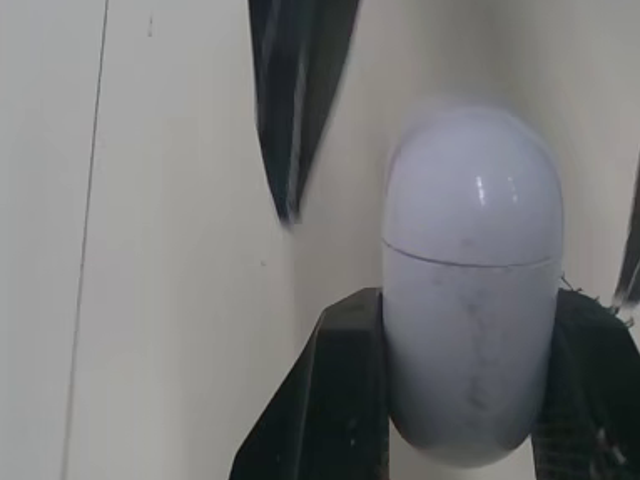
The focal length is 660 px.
1. Say the depth of the white pill-shaped earbud case at <470, 293>.
(a) 0.046 m
(b) 0.069 m
b
2. Which object has the greater depth, the spot at pixel <289, 209> or the spot at pixel <467, 223>?
(a) the spot at pixel <289, 209>
(b) the spot at pixel <467, 223>
a
3. Checking: how far is the spot at pixel <450, 358> from my camera right now?
(a) 0.071 m
(b) 0.015 m
(c) 0.033 m
a
4. Length of the straight line joining the spot at pixel <548, 211> and the white pill-shaped earbud case at <470, 293>?
(a) 0.050 m
(b) 0.025 m
(c) 0.012 m
c
5. From the camera, how far is the spot at pixel <639, 275>?
(a) 0.172 m
(b) 0.319 m
(c) 0.592 m
(d) 0.093 m
d
6. Report the point-to-point distance between the spot at pixel <467, 223> and the spot at pixel <502, 435>.
0.026 m.
